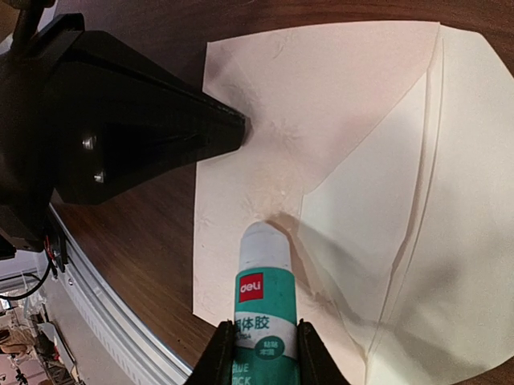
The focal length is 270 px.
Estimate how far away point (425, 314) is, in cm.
8.5
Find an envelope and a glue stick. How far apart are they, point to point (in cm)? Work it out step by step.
Envelope: at (352, 104), depth ~ 9.5 cm
Glue stick: at (265, 354), depth ~ 7.3 cm
Offset in the image plane ~ 8.9 cm
Depth offset = 9.5 - 7.3 = 2.2 cm
Straight-line distance = sqrt(offset in the image plane**2 + depth offset**2) = sqrt(8.9**2 + 2.2**2) = 9.2 cm
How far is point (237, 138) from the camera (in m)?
0.114
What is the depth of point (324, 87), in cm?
10.0
